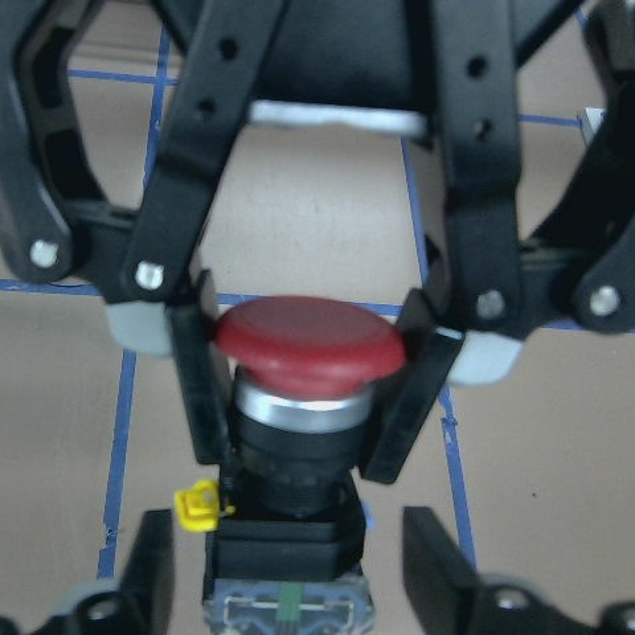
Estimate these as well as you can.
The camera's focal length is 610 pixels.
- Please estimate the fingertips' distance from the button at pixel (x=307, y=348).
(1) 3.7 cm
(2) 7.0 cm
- (2) 7.0 cm
